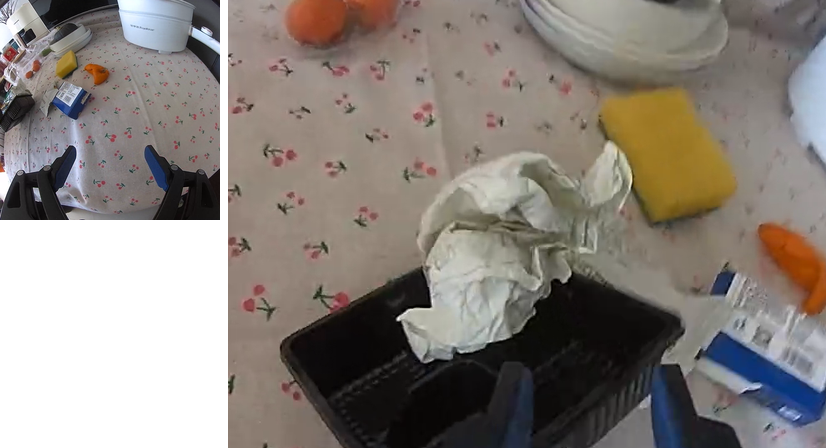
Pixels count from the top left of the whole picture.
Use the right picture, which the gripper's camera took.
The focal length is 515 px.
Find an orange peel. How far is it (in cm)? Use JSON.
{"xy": [797, 257], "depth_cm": 32.7}
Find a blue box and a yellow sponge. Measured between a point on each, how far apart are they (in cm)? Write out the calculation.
Blue box: at (773, 353), depth ≈ 27.2 cm
Yellow sponge: at (668, 152), depth ≈ 31.4 cm
Gap across the image ≈ 13.0 cm
Depth gap = 31.4 − 27.2 = 4.2 cm
Distance = √(gap across the image² + depth gap²) = √(13.0² + 4.2²) = 13.7 cm
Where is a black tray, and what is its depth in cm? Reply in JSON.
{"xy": [481, 369], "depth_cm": 17.3}
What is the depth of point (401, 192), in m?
0.251
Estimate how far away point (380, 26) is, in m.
0.296
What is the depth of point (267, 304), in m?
0.194
